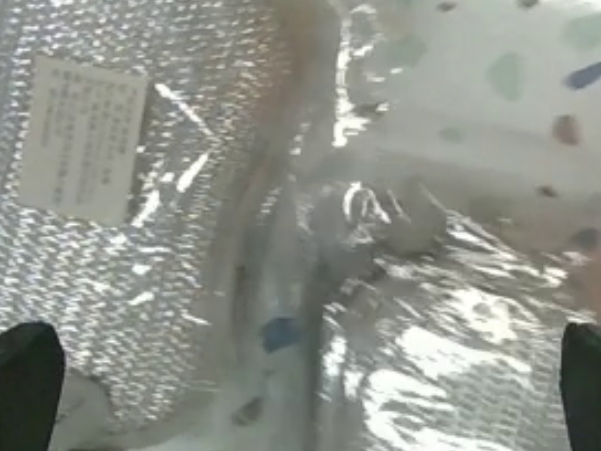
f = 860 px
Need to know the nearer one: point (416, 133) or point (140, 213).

point (140, 213)

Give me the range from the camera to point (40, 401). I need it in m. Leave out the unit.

0.143

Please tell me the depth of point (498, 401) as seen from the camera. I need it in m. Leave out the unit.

0.250

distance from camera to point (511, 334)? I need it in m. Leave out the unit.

0.253

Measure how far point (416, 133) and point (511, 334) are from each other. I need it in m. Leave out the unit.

0.075

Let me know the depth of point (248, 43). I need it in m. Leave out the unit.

0.229

